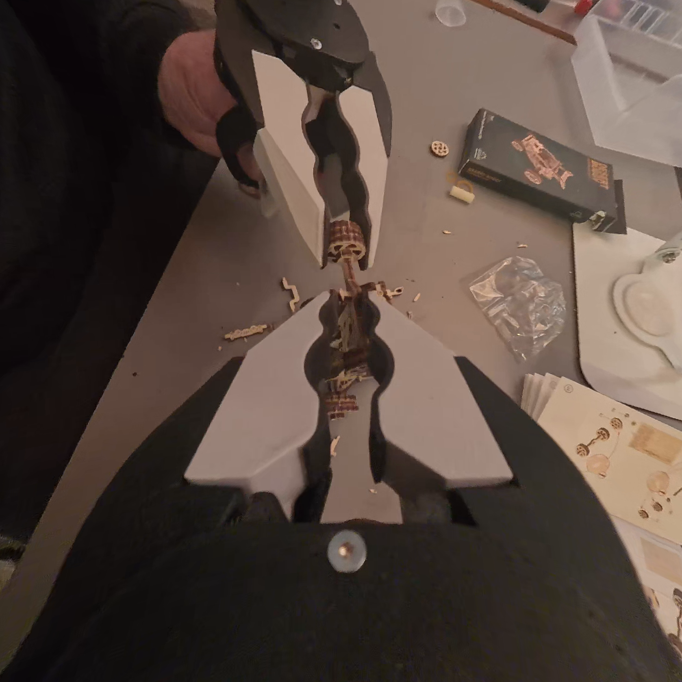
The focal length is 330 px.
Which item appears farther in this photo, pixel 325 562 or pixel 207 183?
pixel 207 183

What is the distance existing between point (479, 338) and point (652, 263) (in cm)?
25.9

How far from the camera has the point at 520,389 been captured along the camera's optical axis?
0.30m

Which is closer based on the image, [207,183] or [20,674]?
[20,674]

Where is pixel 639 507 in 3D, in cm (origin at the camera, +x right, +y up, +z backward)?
(24.7, -13.6, -27.0)

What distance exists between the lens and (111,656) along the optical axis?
0.04 meters

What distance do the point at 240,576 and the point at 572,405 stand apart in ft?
0.95

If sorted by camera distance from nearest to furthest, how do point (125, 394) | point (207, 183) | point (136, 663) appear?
point (136, 663) < point (125, 394) < point (207, 183)

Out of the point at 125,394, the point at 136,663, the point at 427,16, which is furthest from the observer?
the point at 427,16

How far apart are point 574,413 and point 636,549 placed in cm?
11.7

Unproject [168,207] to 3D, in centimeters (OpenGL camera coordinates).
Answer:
(-14.9, 11.8, -28.3)

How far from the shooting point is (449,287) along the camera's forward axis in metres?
0.32

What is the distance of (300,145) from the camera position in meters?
0.15

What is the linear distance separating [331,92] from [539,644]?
8.98 inches

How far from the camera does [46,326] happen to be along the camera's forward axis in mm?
233

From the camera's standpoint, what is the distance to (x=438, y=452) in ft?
0.23

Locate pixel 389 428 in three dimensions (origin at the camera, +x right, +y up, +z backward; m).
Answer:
(0.011, -0.019, -0.074)

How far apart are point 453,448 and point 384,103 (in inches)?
7.69

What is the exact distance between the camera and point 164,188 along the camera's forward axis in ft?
0.94

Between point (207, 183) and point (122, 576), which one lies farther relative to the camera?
point (207, 183)

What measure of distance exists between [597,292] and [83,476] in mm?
481

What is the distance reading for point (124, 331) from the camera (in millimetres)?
250

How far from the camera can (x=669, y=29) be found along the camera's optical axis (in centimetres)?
44.3
